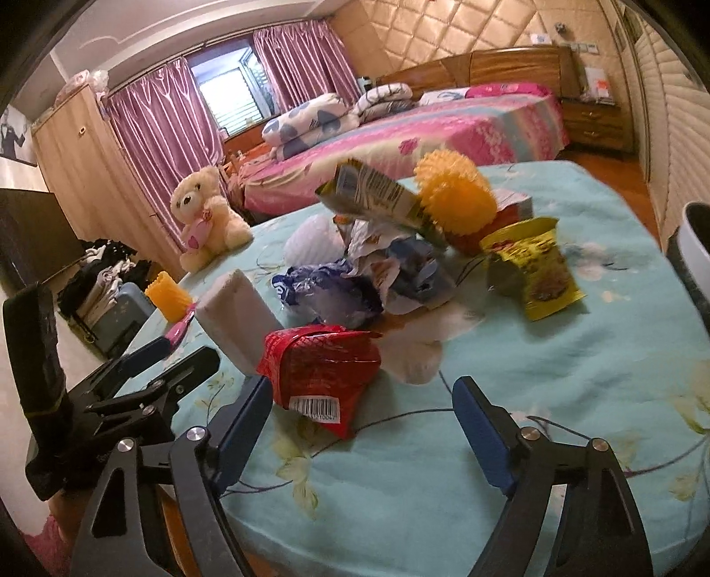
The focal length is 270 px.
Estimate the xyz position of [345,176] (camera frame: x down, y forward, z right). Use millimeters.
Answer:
(-71, 136, -8)

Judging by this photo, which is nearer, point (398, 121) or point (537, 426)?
point (537, 426)

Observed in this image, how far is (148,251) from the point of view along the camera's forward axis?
1191 millimetres

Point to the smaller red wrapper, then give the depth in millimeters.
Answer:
(321, 368), 128 millimeters

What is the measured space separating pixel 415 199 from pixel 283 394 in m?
0.136

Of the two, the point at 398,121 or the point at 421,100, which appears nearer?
the point at 398,121

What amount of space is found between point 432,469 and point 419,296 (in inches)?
4.05

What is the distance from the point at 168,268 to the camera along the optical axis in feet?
4.184

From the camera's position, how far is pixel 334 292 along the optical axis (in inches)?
6.58

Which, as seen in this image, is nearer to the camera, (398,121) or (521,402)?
(521,402)

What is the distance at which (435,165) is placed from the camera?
0.543 ft

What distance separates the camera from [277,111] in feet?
6.637

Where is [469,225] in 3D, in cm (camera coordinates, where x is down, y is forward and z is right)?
(-5.4, 16.1, 7.1)

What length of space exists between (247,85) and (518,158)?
2853 mm

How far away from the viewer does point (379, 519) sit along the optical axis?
0.307 ft

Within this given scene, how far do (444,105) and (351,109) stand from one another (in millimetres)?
850

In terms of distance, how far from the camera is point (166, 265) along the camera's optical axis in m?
1.268

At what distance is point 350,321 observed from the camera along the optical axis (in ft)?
0.559
